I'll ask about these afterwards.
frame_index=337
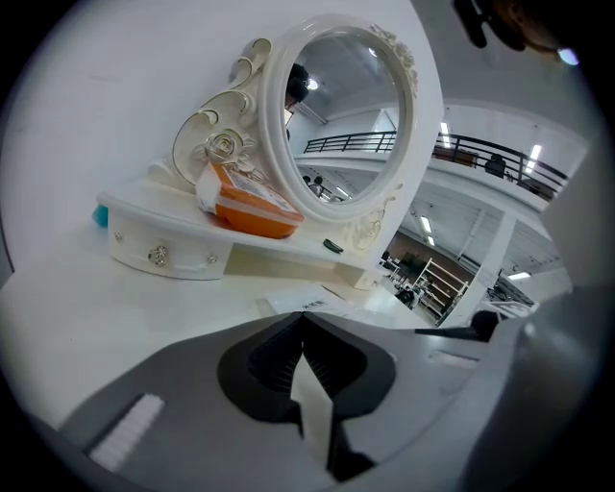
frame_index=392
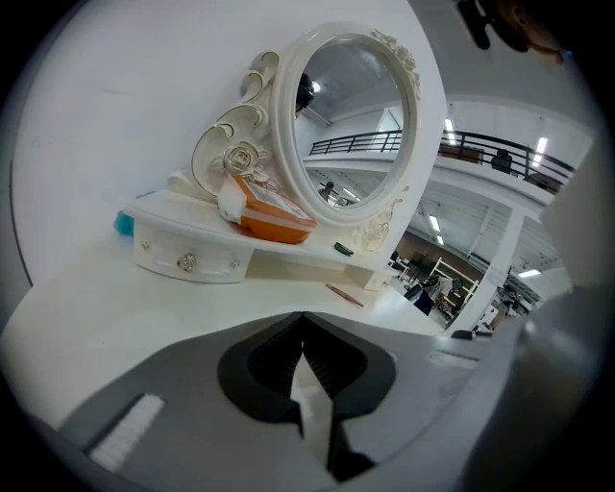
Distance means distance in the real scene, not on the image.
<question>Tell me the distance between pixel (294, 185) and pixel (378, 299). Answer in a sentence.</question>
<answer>The 3D distance between pixel (294, 185) and pixel (378, 299) comes to 42.9 cm.</answer>
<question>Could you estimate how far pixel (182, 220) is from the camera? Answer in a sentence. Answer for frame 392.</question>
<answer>As far as I can tell, pixel (182, 220) is 13.9 cm from the camera.</answer>
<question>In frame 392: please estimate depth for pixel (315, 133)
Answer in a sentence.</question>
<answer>The depth at pixel (315, 133) is 473.4 cm.</answer>
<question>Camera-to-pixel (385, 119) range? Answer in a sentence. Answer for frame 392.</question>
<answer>From the lens, pixel (385, 119) is about 291.6 cm away.</answer>
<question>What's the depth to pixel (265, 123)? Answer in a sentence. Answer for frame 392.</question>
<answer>Pixel (265, 123) is at a depth of 21.7 cm.</answer>
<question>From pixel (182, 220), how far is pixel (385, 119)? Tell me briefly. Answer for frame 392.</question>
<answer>Straight-line distance, pixel (182, 220) to pixel (385, 119): 502.8 cm.</answer>
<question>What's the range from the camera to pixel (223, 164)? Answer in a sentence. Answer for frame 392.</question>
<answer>Looking through the camera, pixel (223, 164) is about 21.4 cm away.</answer>
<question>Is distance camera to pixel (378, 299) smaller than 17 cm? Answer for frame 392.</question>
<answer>no</answer>
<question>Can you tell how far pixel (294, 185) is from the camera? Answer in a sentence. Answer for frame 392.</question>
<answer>The depth of pixel (294, 185) is 29.6 cm.</answer>
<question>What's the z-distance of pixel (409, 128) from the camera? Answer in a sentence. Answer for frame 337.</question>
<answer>The distance from the camera to pixel (409, 128) is 37.7 cm.</answer>
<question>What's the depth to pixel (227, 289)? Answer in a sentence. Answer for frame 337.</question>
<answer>The distance from the camera to pixel (227, 289) is 20.0 cm.</answer>
